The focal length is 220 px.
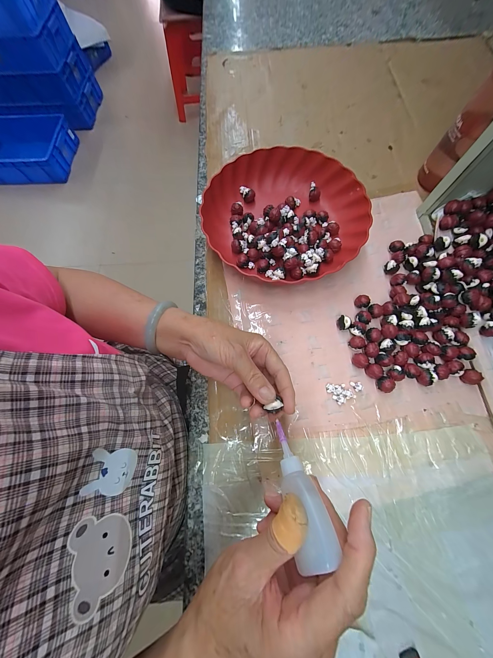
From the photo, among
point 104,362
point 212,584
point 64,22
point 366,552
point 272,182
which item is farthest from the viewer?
point 64,22

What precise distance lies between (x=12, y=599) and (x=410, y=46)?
3.625ft

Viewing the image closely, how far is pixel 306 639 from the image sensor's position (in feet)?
0.362

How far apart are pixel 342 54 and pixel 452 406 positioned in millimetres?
824

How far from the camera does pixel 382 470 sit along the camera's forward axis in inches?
10.45

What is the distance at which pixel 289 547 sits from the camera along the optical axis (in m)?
0.135

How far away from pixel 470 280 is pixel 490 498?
0.267 metres

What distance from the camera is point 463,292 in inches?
11.71

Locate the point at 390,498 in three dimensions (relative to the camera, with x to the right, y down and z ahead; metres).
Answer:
(0.167, 0.196, 0.258)

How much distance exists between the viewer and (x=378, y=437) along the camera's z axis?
276 mm

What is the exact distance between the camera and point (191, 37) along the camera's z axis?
5.431 ft

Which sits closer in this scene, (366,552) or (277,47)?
(366,552)

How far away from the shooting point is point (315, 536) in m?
0.138

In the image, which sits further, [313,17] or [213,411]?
[313,17]

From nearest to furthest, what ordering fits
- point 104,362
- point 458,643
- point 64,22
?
point 104,362 < point 458,643 < point 64,22

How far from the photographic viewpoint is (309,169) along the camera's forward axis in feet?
1.252

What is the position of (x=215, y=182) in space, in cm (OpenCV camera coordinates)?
(-5.0, -23.5, 35.7)

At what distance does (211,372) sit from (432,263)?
1.118 feet

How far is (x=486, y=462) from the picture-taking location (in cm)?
26.7

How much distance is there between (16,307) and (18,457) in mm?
110

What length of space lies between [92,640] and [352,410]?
0.289 meters

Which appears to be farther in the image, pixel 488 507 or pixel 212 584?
pixel 488 507

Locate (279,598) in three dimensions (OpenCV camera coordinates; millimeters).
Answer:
(19, 157, 129)
